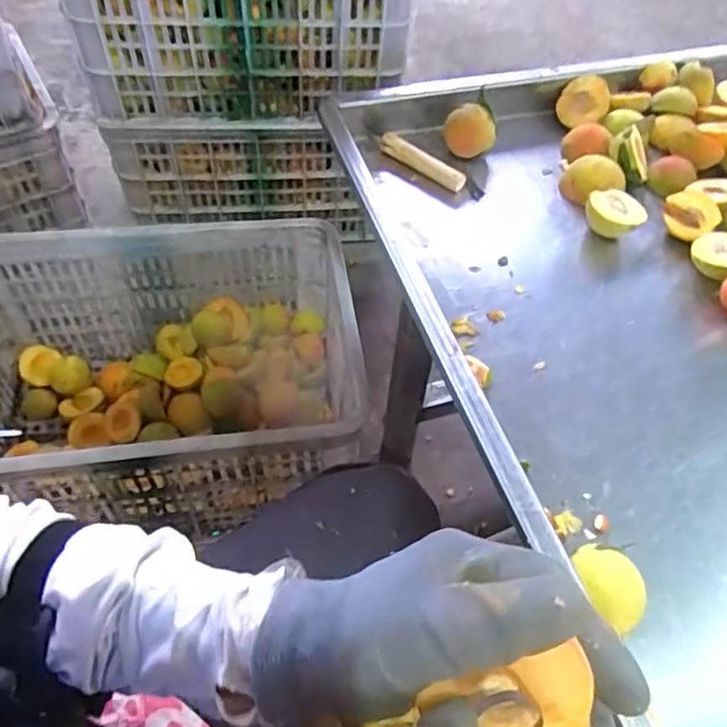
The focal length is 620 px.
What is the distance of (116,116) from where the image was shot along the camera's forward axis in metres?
1.008

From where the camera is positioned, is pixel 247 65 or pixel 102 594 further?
pixel 247 65

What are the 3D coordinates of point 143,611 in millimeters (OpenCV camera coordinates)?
(-98, 110, 278)

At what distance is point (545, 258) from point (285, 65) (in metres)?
0.539

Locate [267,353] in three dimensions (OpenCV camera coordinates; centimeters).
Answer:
(-15.1, -1.7, 98.4)

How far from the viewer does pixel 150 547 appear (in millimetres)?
300

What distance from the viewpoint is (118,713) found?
397mm

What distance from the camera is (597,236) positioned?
68.7cm

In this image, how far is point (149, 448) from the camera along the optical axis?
0.636 meters

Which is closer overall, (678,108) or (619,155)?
(619,155)

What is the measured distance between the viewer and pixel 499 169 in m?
0.748

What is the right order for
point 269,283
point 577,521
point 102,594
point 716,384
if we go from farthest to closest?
point 269,283, point 716,384, point 577,521, point 102,594

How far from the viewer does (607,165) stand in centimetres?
71.3

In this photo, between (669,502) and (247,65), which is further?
(247,65)

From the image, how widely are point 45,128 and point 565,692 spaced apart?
1.053 m

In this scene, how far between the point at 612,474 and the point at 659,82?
58.7 cm

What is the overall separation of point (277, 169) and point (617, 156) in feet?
1.888

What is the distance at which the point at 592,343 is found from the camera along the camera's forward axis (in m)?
0.604

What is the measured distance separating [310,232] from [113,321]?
347mm

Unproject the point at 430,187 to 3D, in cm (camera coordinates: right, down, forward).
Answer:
(7.9, -20.7, 73.5)

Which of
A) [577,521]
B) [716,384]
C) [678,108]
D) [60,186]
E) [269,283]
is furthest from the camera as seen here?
[60,186]

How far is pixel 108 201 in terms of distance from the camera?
127.3 centimetres

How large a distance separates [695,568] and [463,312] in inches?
11.46
